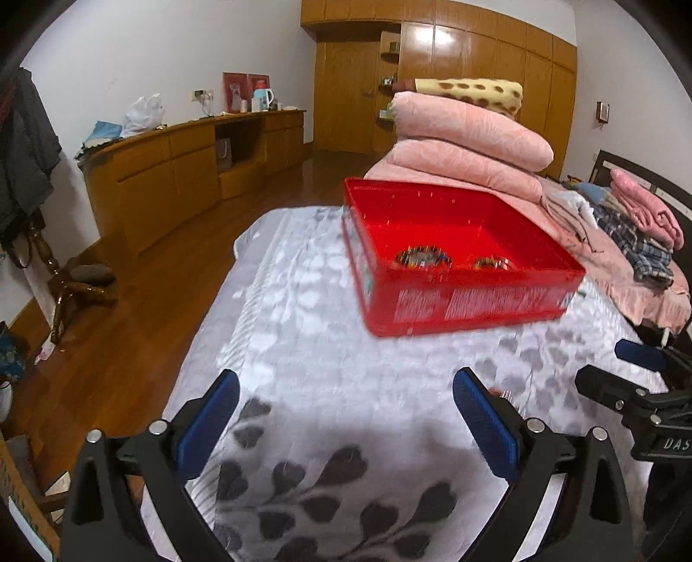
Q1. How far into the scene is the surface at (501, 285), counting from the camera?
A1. 7.4 inches

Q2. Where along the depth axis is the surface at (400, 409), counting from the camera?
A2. 6.4 inches

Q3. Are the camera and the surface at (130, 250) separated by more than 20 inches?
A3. Yes

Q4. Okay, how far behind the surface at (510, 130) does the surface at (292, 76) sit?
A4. 69.6 inches

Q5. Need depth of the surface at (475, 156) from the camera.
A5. 31.1 inches

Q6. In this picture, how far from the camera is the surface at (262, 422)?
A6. 5.8 inches

